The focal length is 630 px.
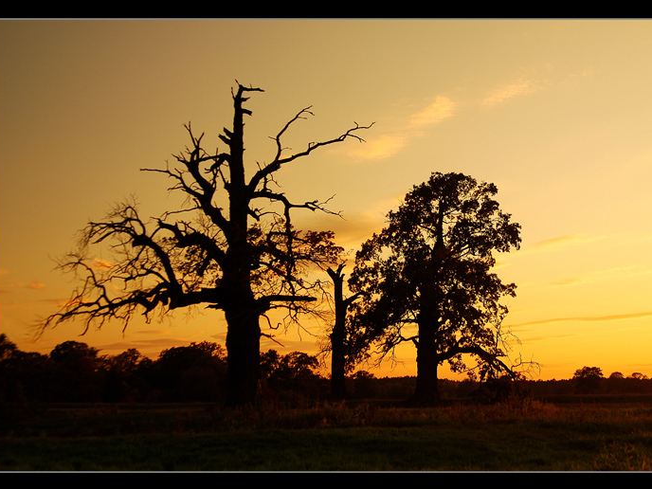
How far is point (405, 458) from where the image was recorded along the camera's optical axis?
626 inches

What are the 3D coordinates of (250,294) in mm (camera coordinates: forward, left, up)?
(25071, 3001, -1985)

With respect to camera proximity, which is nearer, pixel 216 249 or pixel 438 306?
pixel 216 249

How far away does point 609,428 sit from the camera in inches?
803

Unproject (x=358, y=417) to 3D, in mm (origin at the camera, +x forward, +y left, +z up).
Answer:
(21521, -1125, -5940)

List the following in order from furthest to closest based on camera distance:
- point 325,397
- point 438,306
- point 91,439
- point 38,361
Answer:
point 325,397, point 438,306, point 38,361, point 91,439

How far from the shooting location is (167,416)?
22159 mm

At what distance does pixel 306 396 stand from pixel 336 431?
1752 cm

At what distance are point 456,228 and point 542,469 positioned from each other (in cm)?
1857

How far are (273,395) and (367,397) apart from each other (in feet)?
57.7

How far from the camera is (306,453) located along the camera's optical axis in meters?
15.9

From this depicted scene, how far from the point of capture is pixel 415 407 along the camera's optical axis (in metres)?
30.2

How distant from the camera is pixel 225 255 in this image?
24.6m

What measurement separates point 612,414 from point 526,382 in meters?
7.95

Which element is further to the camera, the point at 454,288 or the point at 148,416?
the point at 454,288

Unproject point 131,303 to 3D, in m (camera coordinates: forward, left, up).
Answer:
(23.10, 7.13, -2.17)

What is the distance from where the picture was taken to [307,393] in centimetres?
3723

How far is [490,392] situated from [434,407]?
301cm

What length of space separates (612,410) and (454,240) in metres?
11.6

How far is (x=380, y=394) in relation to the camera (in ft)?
145

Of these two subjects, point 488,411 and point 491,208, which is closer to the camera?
point 488,411

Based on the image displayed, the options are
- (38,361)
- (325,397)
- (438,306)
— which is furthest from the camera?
(325,397)

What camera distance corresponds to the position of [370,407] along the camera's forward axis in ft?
85.2
